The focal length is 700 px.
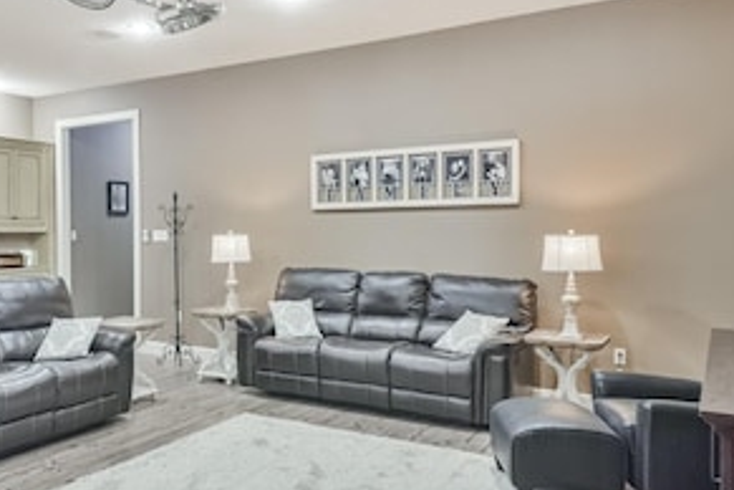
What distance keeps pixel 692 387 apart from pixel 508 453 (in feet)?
3.61

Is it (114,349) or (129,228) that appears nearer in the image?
(114,349)

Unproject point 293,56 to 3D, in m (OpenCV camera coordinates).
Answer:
(-0.71, -1.70, 6.30)

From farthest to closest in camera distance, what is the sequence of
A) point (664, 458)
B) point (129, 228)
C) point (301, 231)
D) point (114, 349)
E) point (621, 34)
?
point (129, 228) → point (301, 231) → point (621, 34) → point (114, 349) → point (664, 458)

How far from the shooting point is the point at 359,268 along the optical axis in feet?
20.1

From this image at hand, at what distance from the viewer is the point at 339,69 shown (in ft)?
20.2

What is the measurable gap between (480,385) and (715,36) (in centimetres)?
269

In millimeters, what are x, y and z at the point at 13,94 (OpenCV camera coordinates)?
(-4006, -1706, 7261)

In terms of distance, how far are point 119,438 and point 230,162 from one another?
3.19 meters

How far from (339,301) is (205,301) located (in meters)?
1.67

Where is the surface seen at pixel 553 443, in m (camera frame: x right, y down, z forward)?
(0.79, 0.89, 3.39)

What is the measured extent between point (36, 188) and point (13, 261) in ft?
2.77

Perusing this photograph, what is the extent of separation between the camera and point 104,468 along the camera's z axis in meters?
3.54

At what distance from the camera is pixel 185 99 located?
676 centimetres

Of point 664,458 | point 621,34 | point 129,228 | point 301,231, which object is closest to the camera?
point 664,458

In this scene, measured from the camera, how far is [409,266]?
595 cm

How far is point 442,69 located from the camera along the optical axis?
227 inches

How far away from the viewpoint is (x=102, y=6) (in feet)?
9.74

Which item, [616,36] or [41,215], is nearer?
[616,36]

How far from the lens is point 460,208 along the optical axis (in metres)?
5.75

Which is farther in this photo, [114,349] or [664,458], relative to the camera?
[114,349]

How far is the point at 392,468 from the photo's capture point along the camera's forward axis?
3.84 m

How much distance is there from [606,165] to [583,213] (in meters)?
0.36
